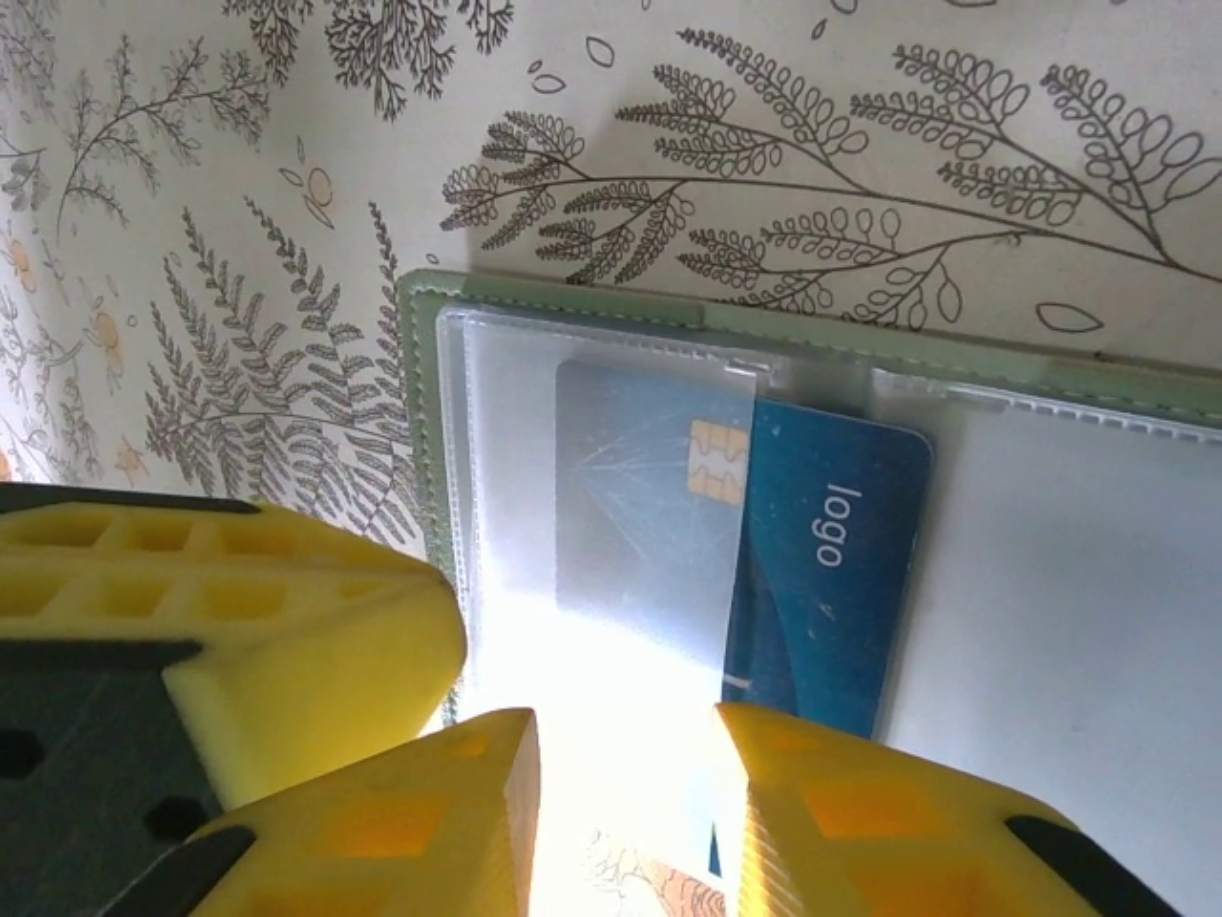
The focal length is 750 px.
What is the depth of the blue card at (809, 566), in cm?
9.9
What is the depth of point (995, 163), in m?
0.08
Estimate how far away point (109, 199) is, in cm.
20.1
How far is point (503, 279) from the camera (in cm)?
12.5
